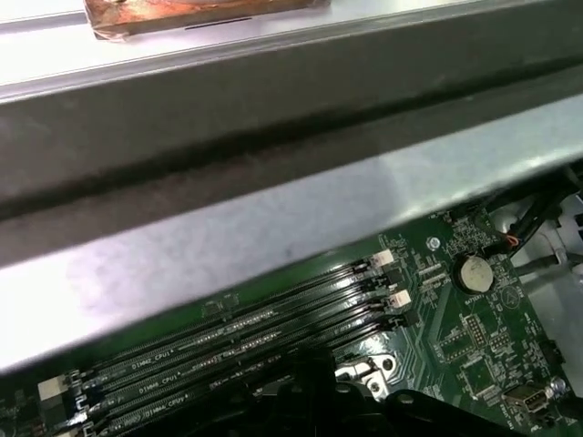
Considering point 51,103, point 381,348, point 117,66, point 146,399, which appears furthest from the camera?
point 117,66

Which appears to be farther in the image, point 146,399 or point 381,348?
point 381,348

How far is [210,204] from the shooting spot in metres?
0.029

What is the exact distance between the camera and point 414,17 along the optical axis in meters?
0.267

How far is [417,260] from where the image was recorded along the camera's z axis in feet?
0.651

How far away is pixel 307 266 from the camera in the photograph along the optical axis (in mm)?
183

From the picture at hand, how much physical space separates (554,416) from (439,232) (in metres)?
0.114

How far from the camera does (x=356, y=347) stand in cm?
17.8

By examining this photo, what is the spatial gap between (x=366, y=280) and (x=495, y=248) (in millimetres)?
85

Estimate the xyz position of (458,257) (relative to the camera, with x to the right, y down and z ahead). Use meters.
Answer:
(0.095, 0.019, 0.203)

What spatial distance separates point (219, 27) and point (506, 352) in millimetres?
260

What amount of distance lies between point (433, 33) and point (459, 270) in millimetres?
185

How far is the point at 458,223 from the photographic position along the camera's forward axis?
8.24 inches

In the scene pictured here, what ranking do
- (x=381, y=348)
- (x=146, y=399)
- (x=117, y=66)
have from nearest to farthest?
(x=146, y=399) → (x=381, y=348) → (x=117, y=66)

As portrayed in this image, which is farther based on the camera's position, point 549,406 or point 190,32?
point 190,32

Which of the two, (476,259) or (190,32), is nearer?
(476,259)

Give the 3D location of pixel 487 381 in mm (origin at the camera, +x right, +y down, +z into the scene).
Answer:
(105, 84, 189)

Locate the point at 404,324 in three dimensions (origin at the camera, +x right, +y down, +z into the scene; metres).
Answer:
(0.054, 0.048, 0.171)

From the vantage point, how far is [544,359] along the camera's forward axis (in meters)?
0.200

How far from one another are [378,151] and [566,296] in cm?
26.4

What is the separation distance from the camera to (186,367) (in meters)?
0.161

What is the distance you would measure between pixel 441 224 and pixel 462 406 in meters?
0.096

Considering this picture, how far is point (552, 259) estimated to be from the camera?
23.4 centimetres
